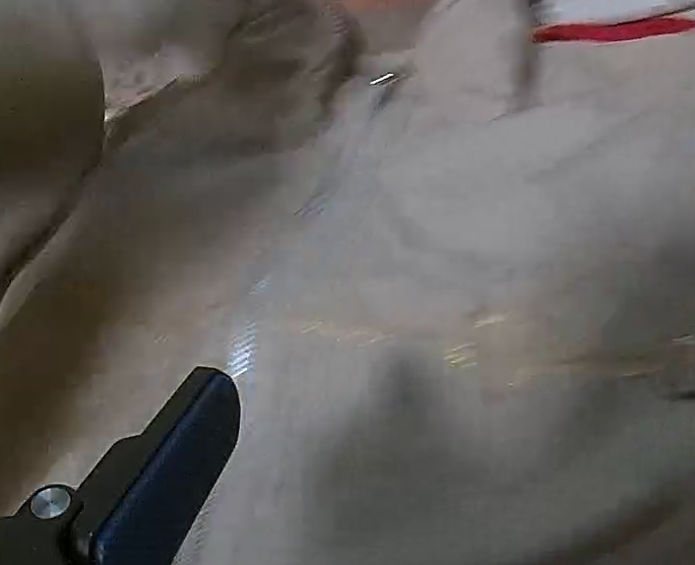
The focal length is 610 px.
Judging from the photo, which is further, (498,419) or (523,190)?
(523,190)

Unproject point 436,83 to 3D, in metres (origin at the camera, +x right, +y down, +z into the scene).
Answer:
(0.038, -0.089, 0.259)

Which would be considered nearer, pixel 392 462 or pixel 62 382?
pixel 392 462

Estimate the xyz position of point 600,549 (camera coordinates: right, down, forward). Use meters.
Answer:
(0.053, 0.063, 0.121)

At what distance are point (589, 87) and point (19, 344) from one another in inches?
10.88

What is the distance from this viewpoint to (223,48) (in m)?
0.328

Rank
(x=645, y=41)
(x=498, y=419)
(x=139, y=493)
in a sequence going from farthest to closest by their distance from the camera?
(x=645, y=41)
(x=498, y=419)
(x=139, y=493)

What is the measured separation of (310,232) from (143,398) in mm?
90

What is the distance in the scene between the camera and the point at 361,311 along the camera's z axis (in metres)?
0.202

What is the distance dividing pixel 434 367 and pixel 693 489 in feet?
0.280

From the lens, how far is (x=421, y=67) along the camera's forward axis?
26.7 centimetres

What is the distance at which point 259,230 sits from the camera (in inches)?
9.81

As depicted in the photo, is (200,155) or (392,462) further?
(200,155)

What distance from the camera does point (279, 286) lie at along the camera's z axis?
0.690 ft

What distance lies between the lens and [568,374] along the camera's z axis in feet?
0.490

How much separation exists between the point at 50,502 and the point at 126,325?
0.548 ft

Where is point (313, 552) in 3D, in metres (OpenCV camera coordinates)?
(-0.012, 0.074, 0.155)

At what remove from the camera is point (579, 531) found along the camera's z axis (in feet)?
0.411

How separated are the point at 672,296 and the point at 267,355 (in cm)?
12.6

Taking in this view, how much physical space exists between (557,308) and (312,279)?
0.284ft

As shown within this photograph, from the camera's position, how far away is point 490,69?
245mm

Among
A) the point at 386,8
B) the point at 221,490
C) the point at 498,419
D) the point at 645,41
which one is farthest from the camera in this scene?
the point at 386,8

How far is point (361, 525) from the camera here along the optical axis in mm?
156
